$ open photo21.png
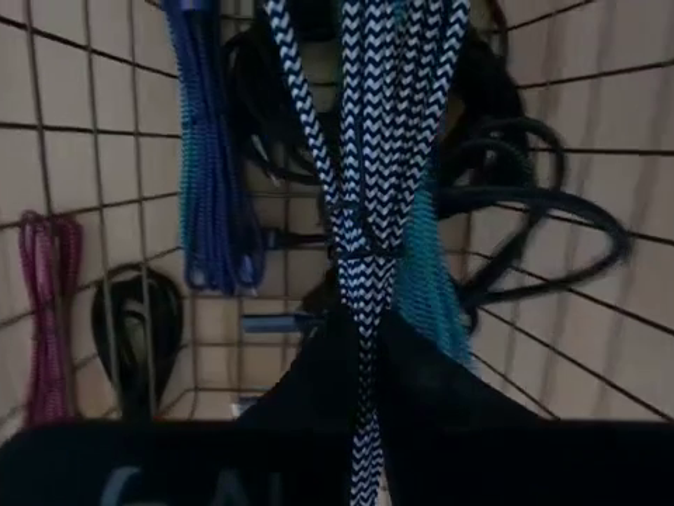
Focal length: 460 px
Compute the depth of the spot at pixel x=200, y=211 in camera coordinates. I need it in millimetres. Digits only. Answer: 227
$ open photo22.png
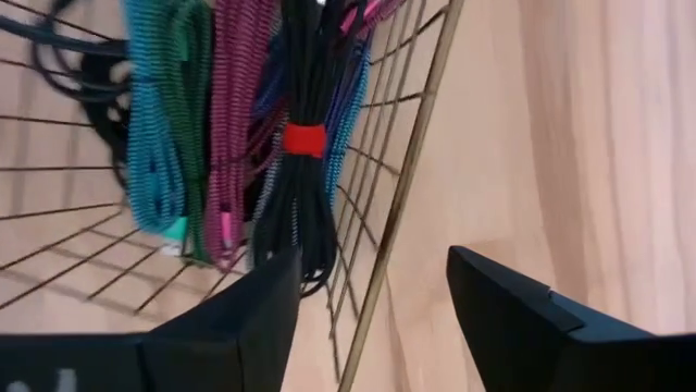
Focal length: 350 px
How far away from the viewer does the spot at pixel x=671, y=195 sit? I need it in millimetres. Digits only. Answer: 241
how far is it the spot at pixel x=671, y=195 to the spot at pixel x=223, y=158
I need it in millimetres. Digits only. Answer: 295
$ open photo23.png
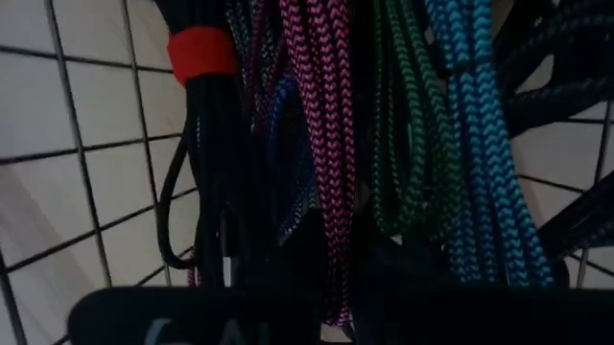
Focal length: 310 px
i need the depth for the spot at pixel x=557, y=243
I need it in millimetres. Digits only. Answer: 91
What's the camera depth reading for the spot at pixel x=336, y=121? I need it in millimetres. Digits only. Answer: 90
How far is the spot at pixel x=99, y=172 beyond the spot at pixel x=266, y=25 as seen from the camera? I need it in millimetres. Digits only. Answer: 67
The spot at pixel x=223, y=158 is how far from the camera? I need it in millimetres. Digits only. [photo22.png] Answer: 202
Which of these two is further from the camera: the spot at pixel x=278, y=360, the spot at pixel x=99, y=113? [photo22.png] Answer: spot at pixel x=99, y=113
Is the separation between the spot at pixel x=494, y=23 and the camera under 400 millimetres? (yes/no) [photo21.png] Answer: yes
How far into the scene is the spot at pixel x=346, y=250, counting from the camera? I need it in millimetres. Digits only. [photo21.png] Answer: 98
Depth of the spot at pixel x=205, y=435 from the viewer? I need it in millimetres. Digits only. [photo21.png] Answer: 35
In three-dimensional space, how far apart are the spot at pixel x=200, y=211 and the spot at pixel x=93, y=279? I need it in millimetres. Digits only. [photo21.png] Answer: 74
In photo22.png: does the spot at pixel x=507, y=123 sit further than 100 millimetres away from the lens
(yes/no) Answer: yes
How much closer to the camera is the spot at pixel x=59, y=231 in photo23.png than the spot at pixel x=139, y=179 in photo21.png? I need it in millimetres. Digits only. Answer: 50
